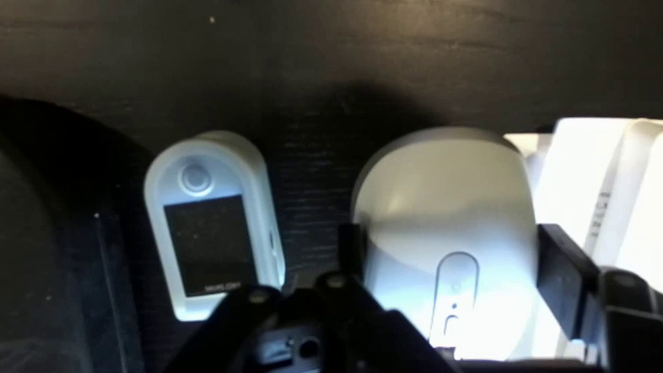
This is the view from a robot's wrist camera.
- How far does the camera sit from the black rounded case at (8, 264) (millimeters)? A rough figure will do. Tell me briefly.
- It's roughly 151 millimetres from the lens.
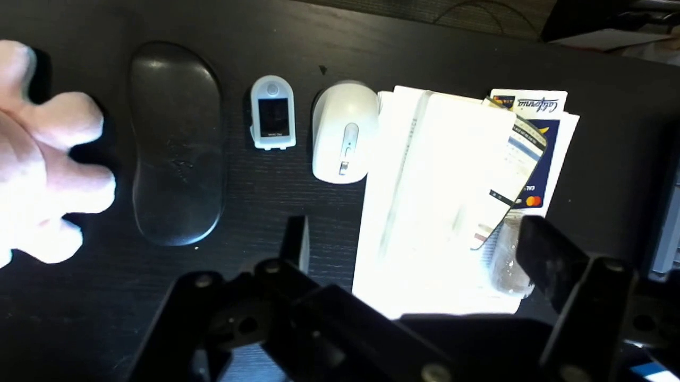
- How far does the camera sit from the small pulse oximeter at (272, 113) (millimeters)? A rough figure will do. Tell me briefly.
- It's roughly 329 millimetres from the lens.
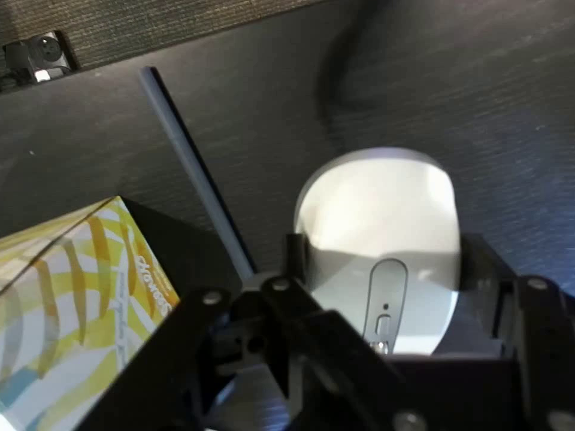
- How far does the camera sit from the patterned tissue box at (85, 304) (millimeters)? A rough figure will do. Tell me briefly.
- It's roughly 194 millimetres from the lens.
